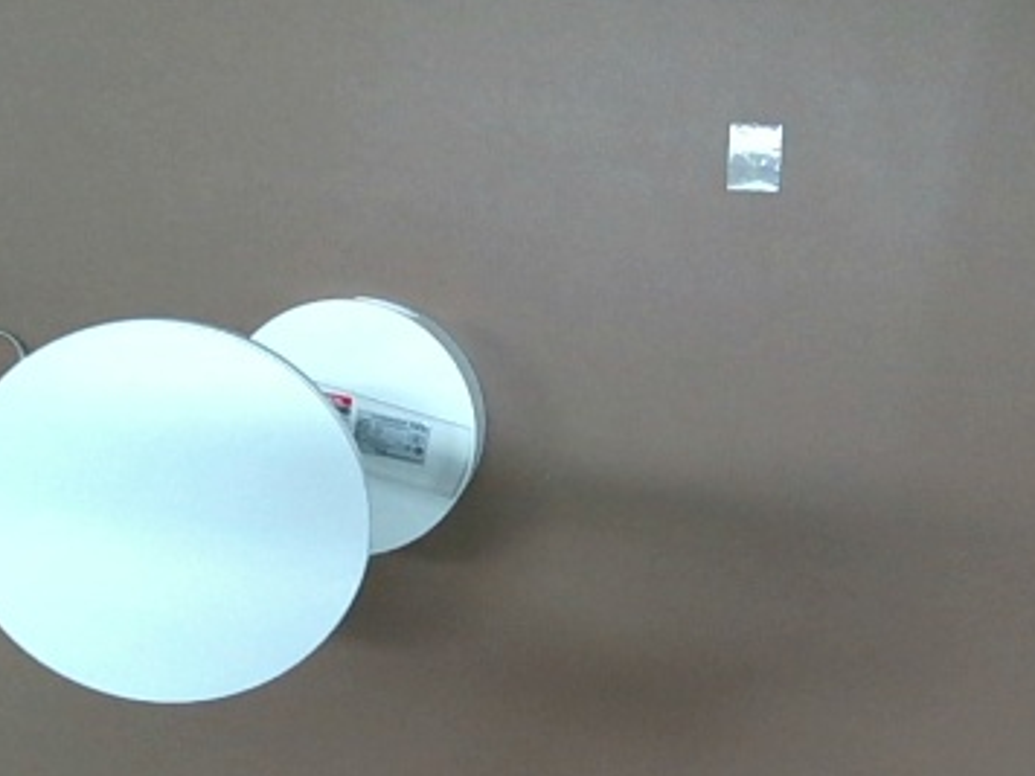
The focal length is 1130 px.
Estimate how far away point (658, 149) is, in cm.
51.3
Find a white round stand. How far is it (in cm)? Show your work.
Position in the image: (399, 379)
Opposite edges: (335, 301), (450, 510)
Size in pixels = sqrt((450 - 335)^2 + (510 - 301)^2) = 239 px
Physical size: about 10.6 cm
Depth = focal length * physical size / size in pixels = 1130 * 10.6 / 239 = 50.1 cm
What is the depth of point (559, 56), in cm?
50.4
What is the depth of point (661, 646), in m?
0.56
